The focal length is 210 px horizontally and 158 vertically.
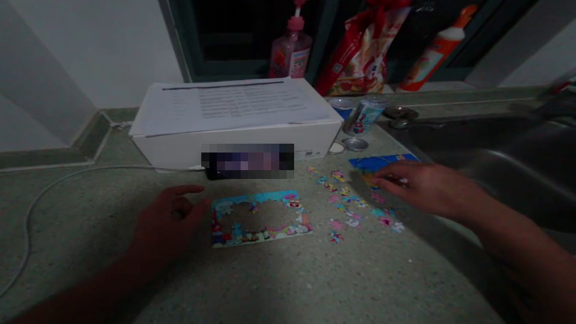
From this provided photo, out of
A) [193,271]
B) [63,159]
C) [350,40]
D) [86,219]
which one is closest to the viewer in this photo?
[193,271]

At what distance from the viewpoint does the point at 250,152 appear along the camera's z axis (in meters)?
0.376

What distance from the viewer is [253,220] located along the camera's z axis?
32.8cm

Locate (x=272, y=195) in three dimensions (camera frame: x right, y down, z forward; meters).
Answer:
(-0.030, 0.078, 0.373)

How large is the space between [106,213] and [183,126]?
0.753ft

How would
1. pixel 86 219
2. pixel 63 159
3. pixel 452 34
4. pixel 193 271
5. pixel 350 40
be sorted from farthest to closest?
1. pixel 452 34
2. pixel 350 40
3. pixel 63 159
4. pixel 86 219
5. pixel 193 271

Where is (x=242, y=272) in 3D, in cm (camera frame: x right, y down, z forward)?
(-6.2, 19.5, 26.9)

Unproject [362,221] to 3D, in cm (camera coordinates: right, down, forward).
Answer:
(11.7, 12.7, 35.5)

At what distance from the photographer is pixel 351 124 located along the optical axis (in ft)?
1.756

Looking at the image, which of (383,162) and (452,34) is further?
(452,34)

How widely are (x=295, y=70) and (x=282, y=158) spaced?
12.36 inches

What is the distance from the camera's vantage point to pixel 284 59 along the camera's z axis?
1.577 ft

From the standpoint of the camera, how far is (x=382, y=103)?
47.4 centimetres

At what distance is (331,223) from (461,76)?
909 millimetres

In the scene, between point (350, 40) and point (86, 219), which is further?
point (350, 40)

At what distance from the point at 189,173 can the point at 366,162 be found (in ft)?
1.201

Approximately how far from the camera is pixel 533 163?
0.702 m

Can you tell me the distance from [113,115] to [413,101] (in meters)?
0.866

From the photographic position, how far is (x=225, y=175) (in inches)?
14.41

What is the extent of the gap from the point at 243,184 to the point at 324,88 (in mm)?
431

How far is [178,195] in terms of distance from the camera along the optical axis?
0.893ft

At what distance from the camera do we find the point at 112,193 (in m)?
0.336

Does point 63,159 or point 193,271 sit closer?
point 193,271
